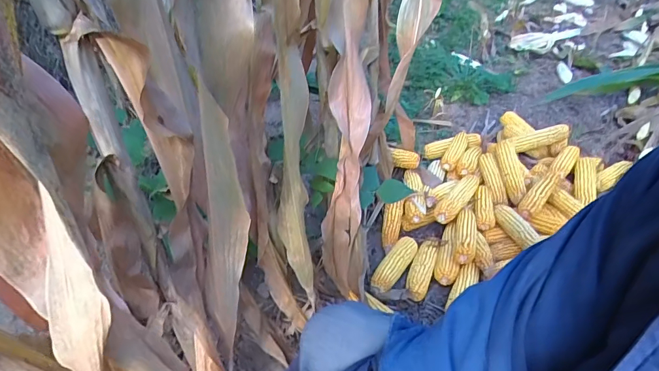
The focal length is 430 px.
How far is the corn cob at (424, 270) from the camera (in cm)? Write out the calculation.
Endpoints: (433, 238), (413, 300)
Actual size ≈ 16.9 cm
Size in pixels = sqrt((433 - 413)^2 + (300 - 238)^2) = 65 px
Depth = focal length * actual size / size in pixels = 430 * 16.9 / 65 = 111.8 cm
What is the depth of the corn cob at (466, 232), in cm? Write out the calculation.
Endpoints: (467, 206), (463, 264)
Actual size ≈ 15.4 cm
Size in pixels = sqrt((467 - 463)^2 + (264 - 206)^2) = 58 px
Depth = focal length * actual size / size in pixels = 430 * 15.4 / 58 = 114.2 cm
